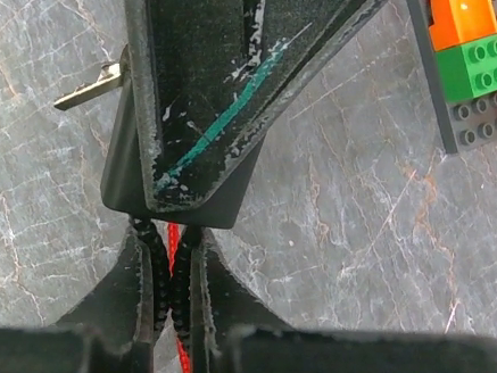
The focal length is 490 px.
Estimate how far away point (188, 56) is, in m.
0.092
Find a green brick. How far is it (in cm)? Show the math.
Location: (472, 66)
Edge pixels: (466, 43), (482, 95)
Apparent size = √((482 − 466)² + (95 − 43)²) = 54 px
Real size ≈ 3.1 cm
Depth = focal length × real size / apparent size = 490 × 3.1 / 54 = 28.1 cm
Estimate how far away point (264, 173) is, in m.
0.266
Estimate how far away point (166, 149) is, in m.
0.100
